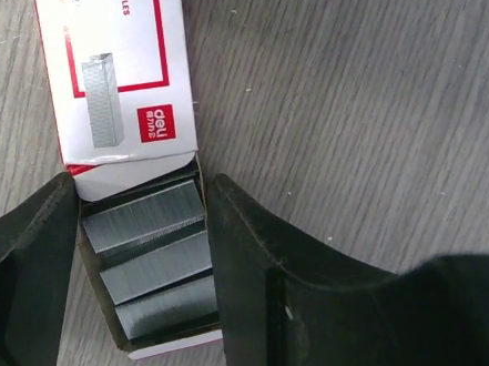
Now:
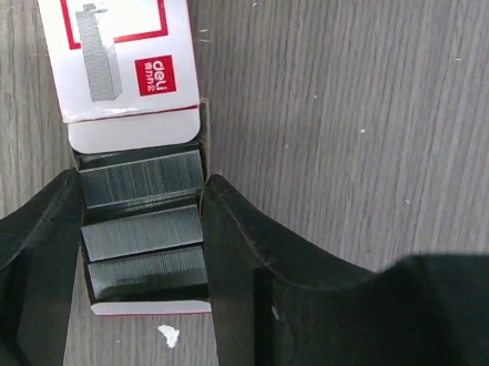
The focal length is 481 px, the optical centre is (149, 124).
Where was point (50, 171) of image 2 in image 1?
[15, 197]
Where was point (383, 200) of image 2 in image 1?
hidden
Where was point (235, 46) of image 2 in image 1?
[221, 124]
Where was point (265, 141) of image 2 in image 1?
hidden
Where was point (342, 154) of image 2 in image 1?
hidden
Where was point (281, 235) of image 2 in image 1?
on the gripper
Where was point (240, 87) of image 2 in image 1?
[217, 164]
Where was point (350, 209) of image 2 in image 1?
hidden
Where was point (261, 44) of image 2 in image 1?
[246, 129]
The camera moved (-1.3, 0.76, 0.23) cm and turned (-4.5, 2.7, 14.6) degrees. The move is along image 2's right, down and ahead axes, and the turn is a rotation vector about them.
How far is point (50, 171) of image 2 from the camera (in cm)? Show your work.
Same point in image 1: (15, 197)
Lens distortion: small
Corrected for the turn = (15, 197) rotated by (4.5, -2.7, -14.6) degrees = (10, 194)
Shift in x = 10 − 50 = -40 px
Pixels from centre = 10 − 149 = -139 px
Depth = (focal length × move right − pixels from centre × move ahead) / shift = (481 × (-1.3) − (-139) × 0.23) / (-40) = (-625.3 − (-31.97)) / (-40) = -593.33 / (-40) = 14.8 cm
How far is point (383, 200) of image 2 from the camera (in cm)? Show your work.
Same point in image 1: hidden, so can't triangulate
Depth by eye ≈ 16.5 cm
